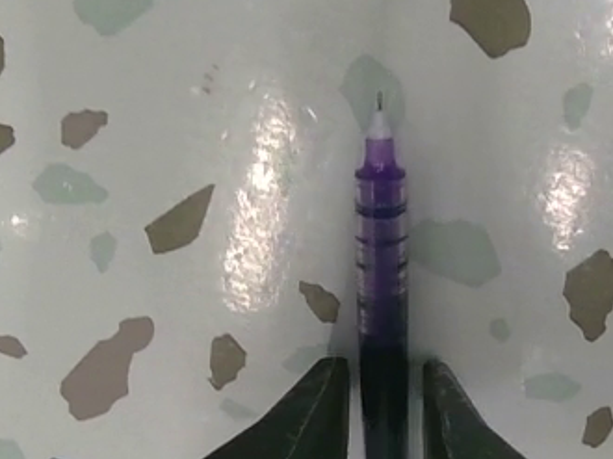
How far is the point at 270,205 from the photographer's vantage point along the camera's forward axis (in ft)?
0.462

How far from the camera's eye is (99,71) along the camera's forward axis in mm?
138

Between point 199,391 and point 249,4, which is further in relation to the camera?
point 199,391

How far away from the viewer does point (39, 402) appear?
0.548ft

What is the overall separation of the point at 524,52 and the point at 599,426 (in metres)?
0.080

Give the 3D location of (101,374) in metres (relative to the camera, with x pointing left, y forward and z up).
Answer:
(0.043, 0.162, -0.031)

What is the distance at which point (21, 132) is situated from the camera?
0.145 m

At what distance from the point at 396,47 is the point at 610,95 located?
39mm

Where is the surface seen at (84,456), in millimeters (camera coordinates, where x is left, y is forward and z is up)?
(49, 171, -51)

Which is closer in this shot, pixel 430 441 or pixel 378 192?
pixel 430 441

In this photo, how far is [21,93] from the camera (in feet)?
0.466

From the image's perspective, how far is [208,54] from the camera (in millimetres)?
133

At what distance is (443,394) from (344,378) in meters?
0.023

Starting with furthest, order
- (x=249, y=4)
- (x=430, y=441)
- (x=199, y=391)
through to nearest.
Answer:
(x=199, y=391) > (x=249, y=4) > (x=430, y=441)

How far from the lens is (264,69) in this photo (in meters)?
0.132

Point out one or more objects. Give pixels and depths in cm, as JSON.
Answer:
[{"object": "thin dark purple pen", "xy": [379, 235], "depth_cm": 13.3}]

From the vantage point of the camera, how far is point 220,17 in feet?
0.428
